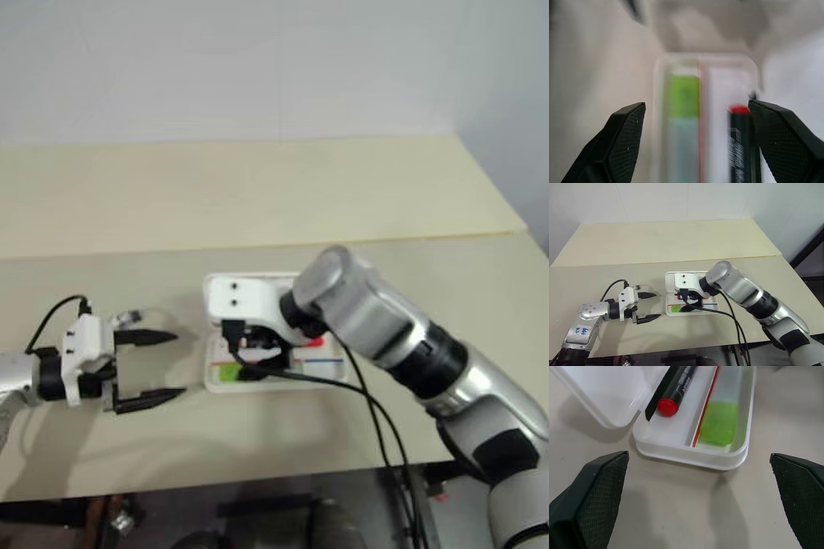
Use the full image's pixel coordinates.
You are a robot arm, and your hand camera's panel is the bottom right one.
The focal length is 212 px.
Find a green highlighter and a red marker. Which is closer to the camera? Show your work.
Green highlighter: at (722, 411), depth: about 16.8 cm
Red marker: at (682, 378), depth: about 19.5 cm
Compare the depths: 16.8 < 19.5
Answer: green highlighter
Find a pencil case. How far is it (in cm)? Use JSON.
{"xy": [741, 403], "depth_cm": 18.1}
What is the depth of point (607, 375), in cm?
13.9
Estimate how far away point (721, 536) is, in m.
0.126
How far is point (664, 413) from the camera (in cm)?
18.1
